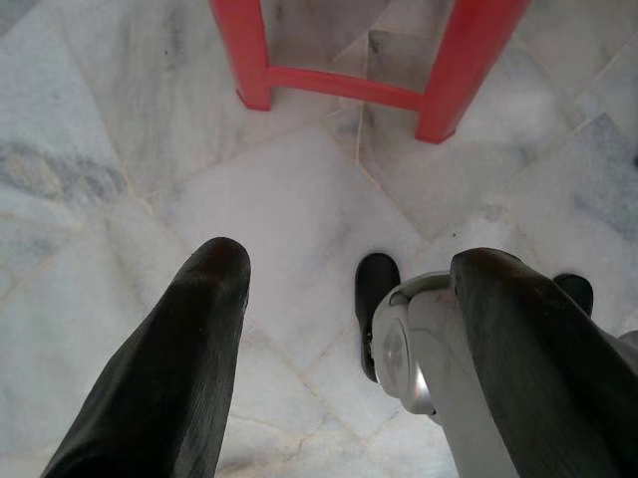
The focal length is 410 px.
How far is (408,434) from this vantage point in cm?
62.2

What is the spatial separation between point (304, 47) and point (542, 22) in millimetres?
367

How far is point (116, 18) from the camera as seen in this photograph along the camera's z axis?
642mm

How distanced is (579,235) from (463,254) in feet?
2.040

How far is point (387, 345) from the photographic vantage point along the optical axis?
34.1cm

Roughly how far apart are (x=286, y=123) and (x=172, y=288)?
1.913 ft

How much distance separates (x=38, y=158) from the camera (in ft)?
2.123

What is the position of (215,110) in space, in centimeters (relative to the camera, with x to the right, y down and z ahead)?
(-16.6, -20.3, 63.0)

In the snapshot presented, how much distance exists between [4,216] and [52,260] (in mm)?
107

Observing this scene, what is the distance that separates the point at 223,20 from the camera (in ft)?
1.302

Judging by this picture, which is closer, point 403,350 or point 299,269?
point 403,350

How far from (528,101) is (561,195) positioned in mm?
154

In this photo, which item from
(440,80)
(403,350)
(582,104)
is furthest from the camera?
(582,104)

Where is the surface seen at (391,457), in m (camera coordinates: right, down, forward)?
(0.107, 0.338, 0.624)

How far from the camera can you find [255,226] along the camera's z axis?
630mm

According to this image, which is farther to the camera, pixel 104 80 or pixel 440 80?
pixel 104 80

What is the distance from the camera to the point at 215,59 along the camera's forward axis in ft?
2.066

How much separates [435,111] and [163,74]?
42.4cm

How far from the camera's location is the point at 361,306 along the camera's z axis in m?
0.601

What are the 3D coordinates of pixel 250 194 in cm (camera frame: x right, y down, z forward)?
(-11.1, -7.0, 62.9)

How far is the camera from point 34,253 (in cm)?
64.8

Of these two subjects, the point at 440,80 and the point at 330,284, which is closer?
the point at 440,80

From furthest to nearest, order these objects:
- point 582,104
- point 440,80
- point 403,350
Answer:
1. point 582,104
2. point 440,80
3. point 403,350
